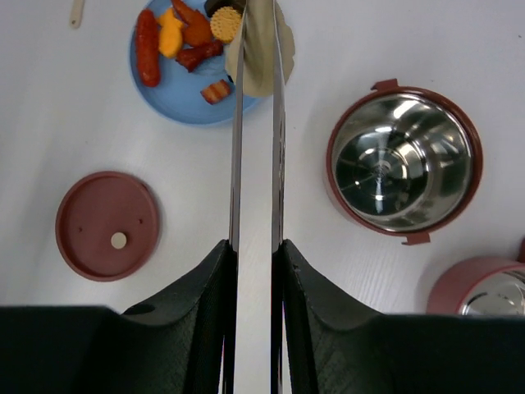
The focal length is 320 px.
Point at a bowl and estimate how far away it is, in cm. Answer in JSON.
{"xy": [405, 156], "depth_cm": 38.8}
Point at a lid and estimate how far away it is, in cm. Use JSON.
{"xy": [107, 227], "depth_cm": 42.6}
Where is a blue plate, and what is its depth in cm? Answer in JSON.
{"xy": [175, 98], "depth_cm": 42.5}
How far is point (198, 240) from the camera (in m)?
0.416
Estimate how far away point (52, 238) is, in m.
0.436
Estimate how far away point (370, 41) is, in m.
0.407
